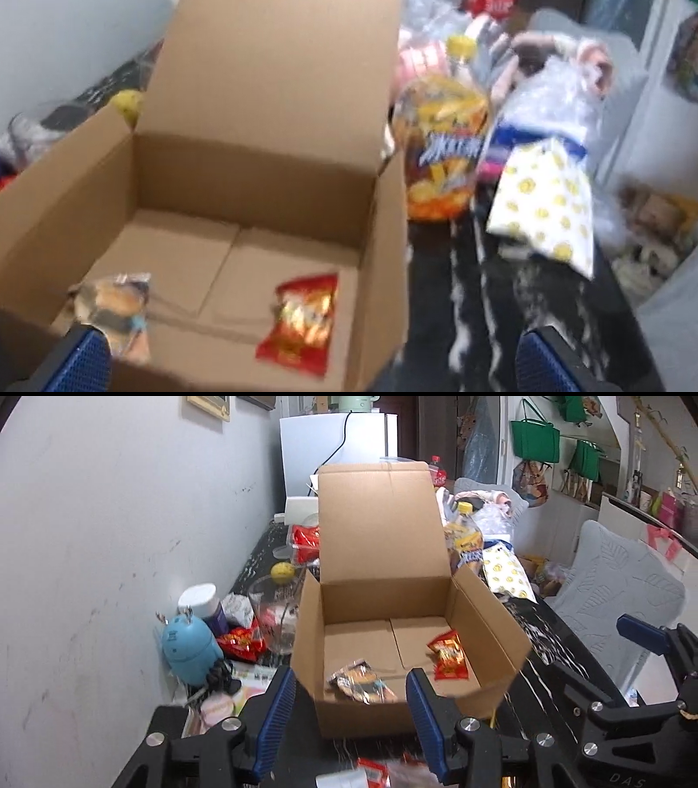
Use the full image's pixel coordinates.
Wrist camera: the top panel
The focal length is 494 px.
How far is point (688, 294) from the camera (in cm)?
56.1
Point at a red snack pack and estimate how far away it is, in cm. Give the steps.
Position in the image: (300, 318)
Endpoints: (274, 310), (333, 327)
Span in the image = √((333 − 274)² + (327 − 310)²) = 61 px
Physical span ≈ 4.7 cm
Depth = focal length × physical span / span in the image = 494 × 4.7 / 61 = 38.1 cm
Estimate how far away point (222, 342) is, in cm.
35.7
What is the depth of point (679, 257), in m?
1.550
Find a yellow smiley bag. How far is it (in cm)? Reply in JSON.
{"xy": [544, 198], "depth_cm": 50.9}
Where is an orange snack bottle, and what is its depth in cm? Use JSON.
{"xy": [440, 150], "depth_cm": 48.0}
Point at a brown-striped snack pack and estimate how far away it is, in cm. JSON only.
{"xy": [112, 306], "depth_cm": 33.9}
